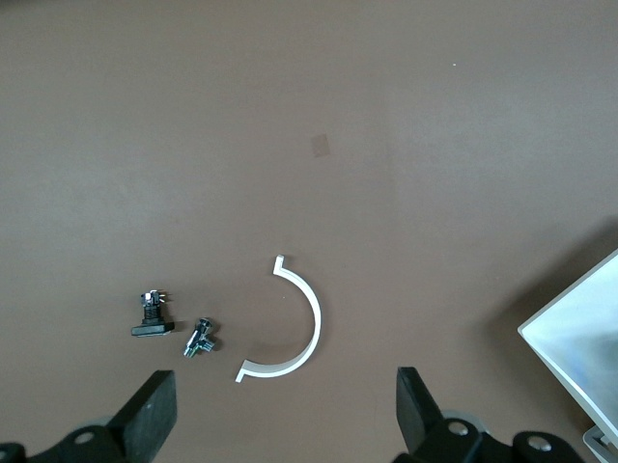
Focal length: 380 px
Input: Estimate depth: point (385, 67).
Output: Around 51.8 centimeters.
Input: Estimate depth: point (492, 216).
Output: Around 52.6 centimeters.
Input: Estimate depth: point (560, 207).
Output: Around 52.0 centimeters.
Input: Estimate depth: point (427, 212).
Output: Around 53.0 centimeters.
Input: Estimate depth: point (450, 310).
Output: Around 53.8 centimeters.
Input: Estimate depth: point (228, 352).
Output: Around 55.9 centimeters.
